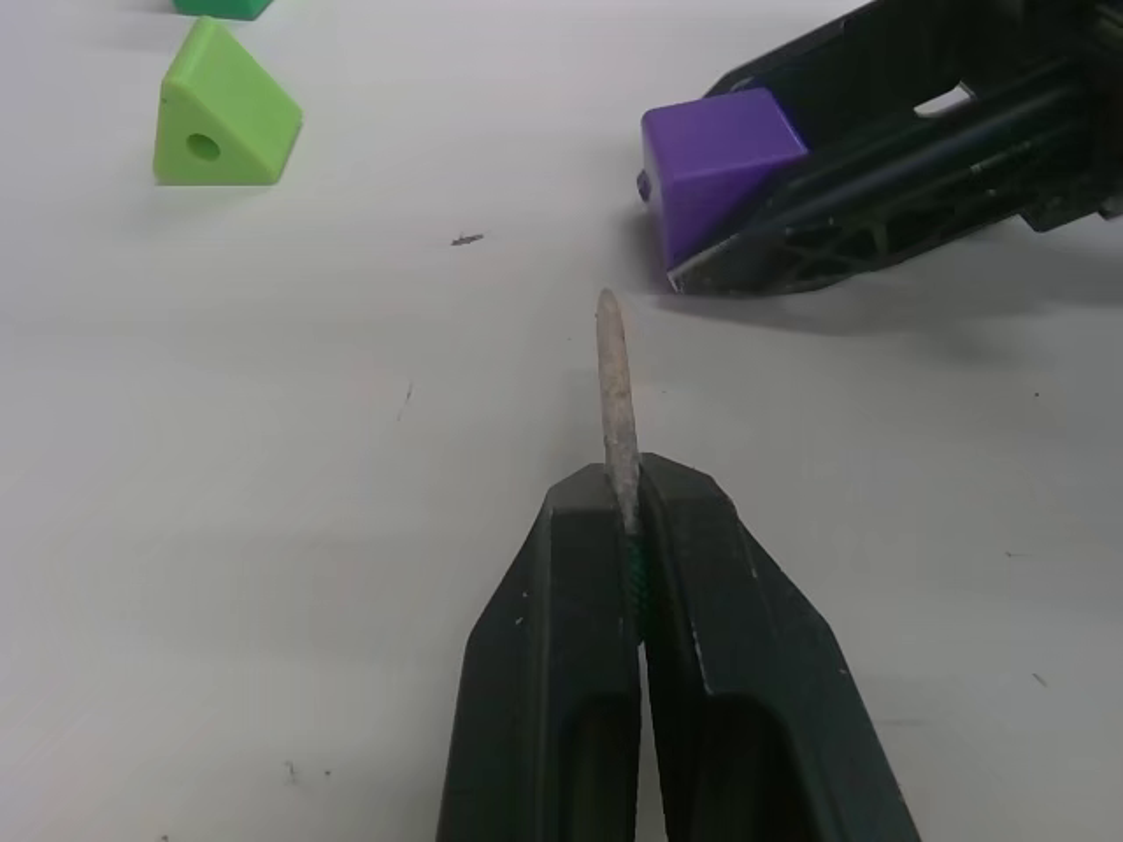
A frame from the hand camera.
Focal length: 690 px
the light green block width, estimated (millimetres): 37
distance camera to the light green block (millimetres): 164
